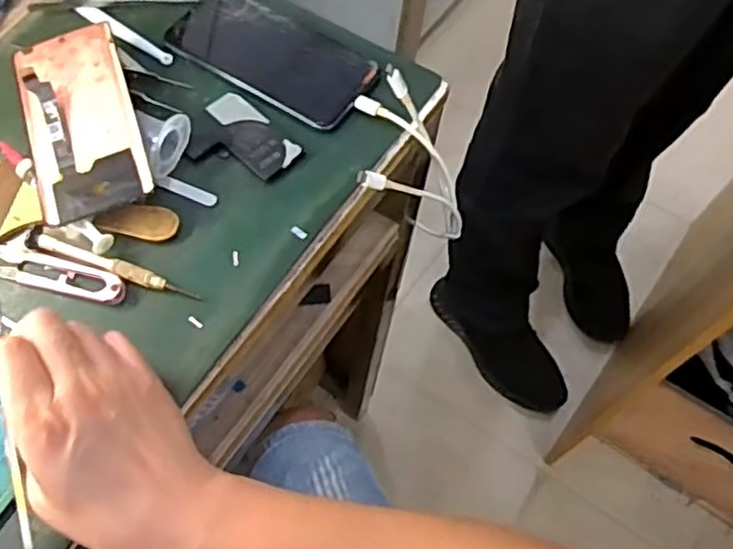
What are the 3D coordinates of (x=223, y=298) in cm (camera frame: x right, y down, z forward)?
(-8.8, 1.5, 40.7)

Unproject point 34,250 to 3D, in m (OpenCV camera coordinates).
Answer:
(-0.211, -0.015, 0.413)

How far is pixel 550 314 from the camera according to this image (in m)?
1.262

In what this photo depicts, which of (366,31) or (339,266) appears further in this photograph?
(366,31)

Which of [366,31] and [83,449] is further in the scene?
[366,31]

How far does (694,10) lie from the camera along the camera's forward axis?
65.3 cm

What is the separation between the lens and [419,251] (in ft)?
4.236

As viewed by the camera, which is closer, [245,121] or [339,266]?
[245,121]

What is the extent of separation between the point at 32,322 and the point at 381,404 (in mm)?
913

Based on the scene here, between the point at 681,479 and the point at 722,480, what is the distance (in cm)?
5.7

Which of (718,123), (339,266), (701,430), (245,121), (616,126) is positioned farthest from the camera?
(718,123)

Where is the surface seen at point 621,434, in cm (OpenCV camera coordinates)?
(37.4, 24.1, 106.2)

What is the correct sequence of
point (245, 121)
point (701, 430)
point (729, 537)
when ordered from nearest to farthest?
point (245, 121) < point (701, 430) < point (729, 537)

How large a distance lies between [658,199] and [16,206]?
4.173 ft

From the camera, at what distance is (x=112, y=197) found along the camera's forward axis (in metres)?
0.408

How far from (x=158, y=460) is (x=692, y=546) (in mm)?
1037

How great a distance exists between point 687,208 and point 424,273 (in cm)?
53.7

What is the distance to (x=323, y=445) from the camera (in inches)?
25.73

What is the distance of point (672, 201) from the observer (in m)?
1.408

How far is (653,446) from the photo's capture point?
104.6 centimetres

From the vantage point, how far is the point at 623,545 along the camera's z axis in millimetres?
1080

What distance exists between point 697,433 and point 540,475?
0.232m

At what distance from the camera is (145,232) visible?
419mm
